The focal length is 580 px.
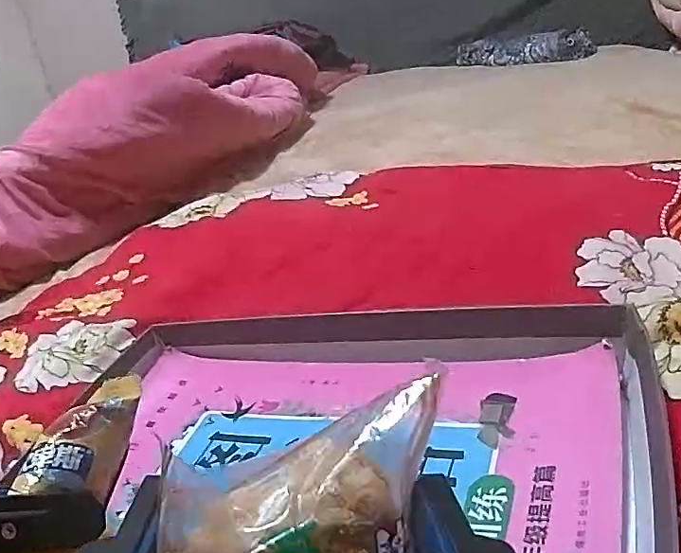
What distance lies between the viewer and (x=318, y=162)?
34.18 inches

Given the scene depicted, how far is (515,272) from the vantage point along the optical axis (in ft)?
1.299

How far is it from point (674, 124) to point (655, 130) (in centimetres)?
3.9

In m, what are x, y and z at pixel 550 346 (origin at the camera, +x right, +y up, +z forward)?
(0.109, -0.034, 0.285)

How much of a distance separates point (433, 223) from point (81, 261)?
0.504m

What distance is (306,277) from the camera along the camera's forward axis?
464 mm

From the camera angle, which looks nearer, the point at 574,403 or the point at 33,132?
the point at 574,403

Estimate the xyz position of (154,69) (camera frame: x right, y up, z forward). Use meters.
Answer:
(-0.287, 0.335, 0.852)

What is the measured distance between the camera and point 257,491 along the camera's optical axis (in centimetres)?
10.5

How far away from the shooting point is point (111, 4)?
2399 mm

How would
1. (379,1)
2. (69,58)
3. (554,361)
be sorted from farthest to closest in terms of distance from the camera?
(69,58) → (379,1) → (554,361)

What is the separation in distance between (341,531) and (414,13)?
2049 mm

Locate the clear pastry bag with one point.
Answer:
(295, 529)

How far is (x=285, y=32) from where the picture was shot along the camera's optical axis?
5.993 feet

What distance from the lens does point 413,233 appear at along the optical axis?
49.4cm

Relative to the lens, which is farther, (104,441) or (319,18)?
(319,18)

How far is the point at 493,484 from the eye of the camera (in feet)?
0.739

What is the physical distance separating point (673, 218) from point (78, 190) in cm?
73.2
